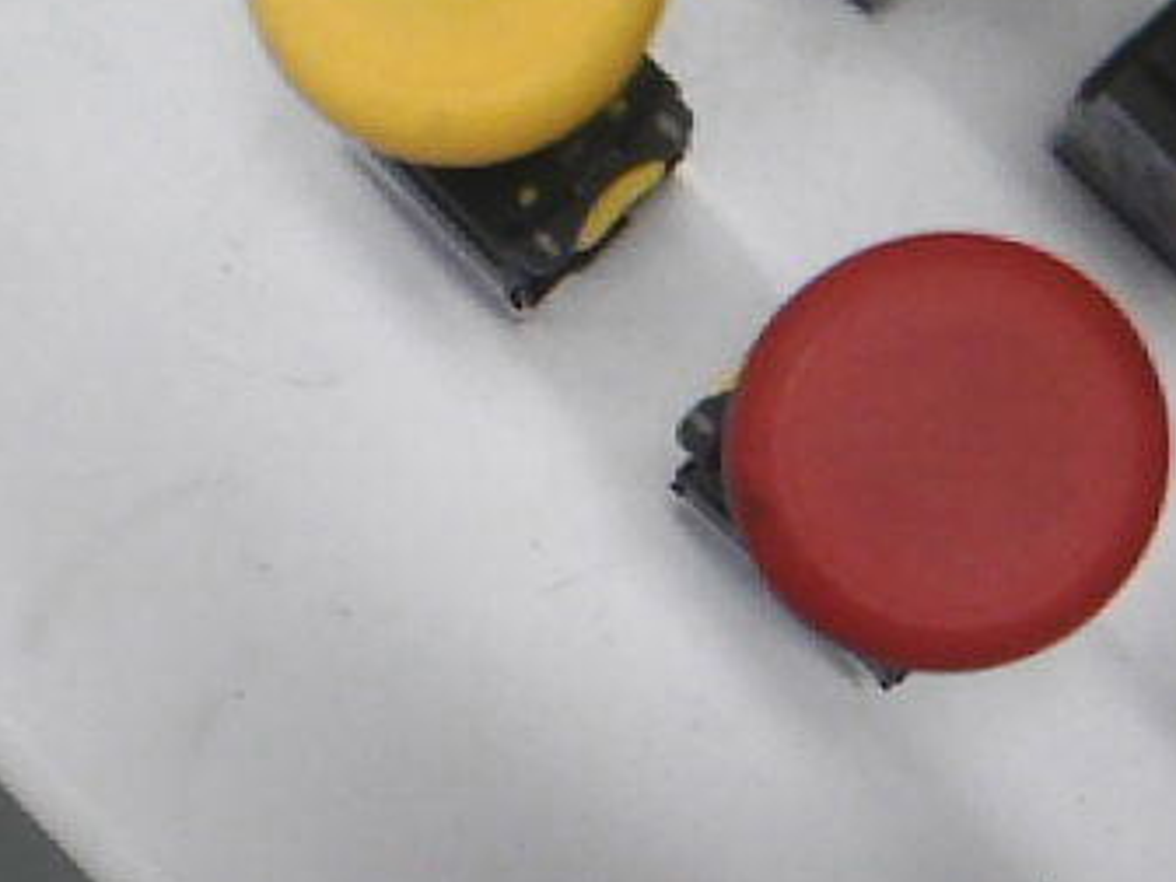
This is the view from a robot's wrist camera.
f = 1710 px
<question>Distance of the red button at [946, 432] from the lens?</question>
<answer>14.6 cm</answer>
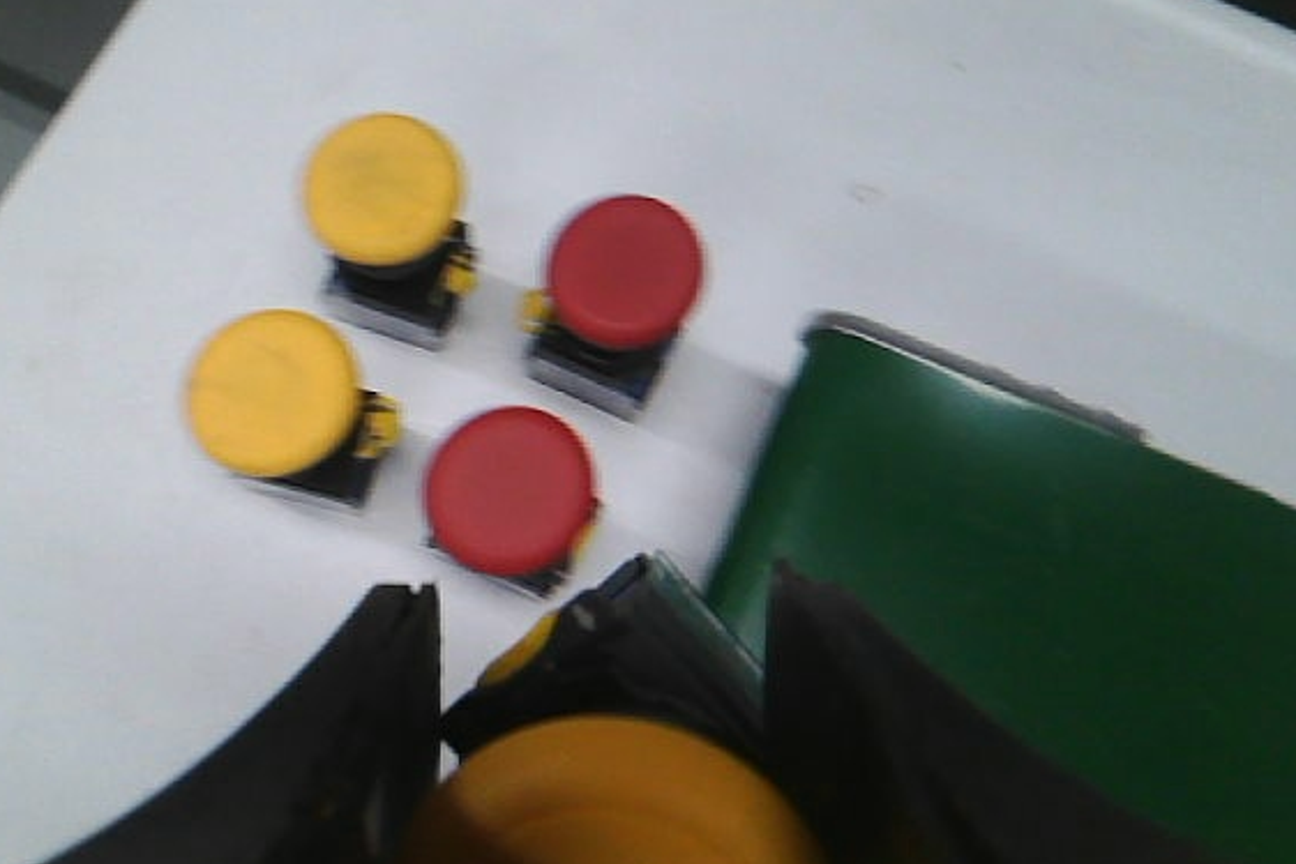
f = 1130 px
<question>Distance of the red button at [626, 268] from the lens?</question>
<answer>26.0 cm</answer>
